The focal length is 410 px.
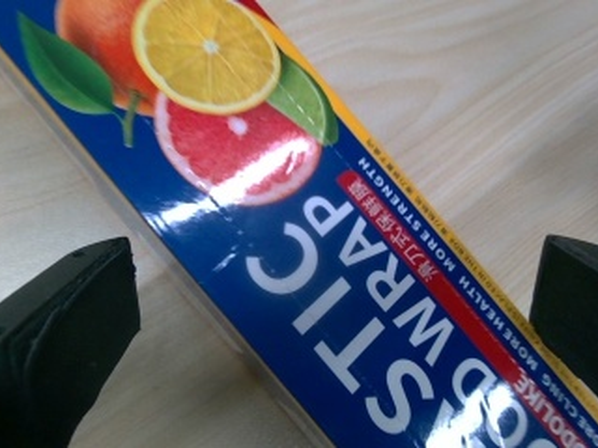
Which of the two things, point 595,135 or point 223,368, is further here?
point 595,135

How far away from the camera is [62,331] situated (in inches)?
2.46

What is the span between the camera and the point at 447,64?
179mm

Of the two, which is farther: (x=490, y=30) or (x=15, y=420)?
(x=490, y=30)

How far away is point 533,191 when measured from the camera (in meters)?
0.18

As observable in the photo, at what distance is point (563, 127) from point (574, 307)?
149 mm

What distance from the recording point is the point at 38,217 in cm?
11.5

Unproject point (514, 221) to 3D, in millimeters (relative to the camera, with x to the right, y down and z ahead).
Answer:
(90, -1, 169)

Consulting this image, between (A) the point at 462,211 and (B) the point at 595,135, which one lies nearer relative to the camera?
(A) the point at 462,211

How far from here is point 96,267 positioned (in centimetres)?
7.4

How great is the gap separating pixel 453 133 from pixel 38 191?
0.15 meters

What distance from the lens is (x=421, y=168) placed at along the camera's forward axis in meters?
0.16

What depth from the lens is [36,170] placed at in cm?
11.8

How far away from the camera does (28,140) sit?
11.9 centimetres

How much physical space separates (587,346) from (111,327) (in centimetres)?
9.0

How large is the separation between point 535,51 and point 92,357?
0.746 feet

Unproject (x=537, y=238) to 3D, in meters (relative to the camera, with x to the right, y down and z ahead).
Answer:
(0.100, 0.006, 0.171)
